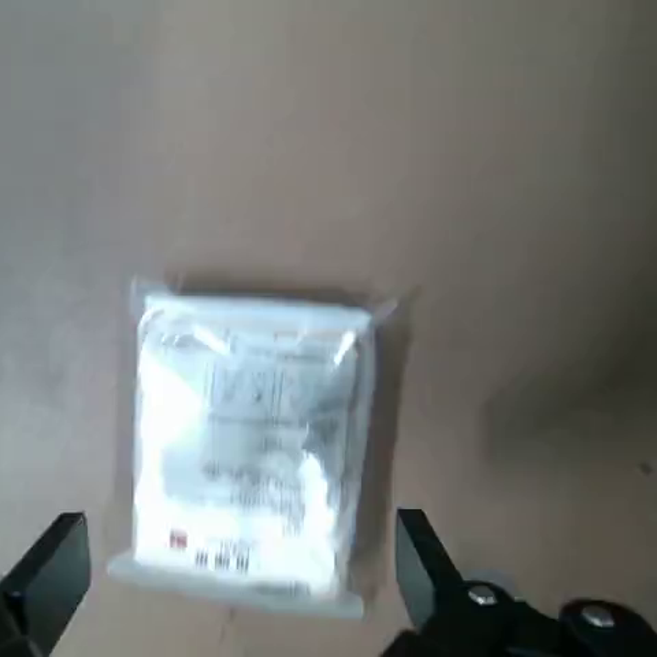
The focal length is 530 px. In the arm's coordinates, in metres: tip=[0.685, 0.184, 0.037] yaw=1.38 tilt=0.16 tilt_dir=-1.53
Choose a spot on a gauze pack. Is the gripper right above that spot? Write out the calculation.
Gauze pack: at (247, 438)
Where the gripper would land: (257, 491)
Gap right in the image ~ -0.003 m
Gap up in the image ~ 0.017 m
Image right, in the arm's axes = (cos(yaw), sin(yaw)) = (cos(1.38), sin(1.38)) = (0.190, 0.982)
Image up, in the arm's axes = (-sin(yaw), cos(yaw)) = (-0.982, 0.190)
Move = gap right * image right + gap up * image up = -0.003 * (0.190, 0.982) + 0.017 * (-0.982, 0.190) = (-0.017, 0.000) m
Goal = tip + move = (0.685, 0.184) + (-0.017, 0.000) = (0.668, 0.184) m
Length of the move = sqrt((-0.017)**2 + 0.000**2) = 0.017 m
Lined up (within 0.02 m)? 0.017 < 0.02, so yes
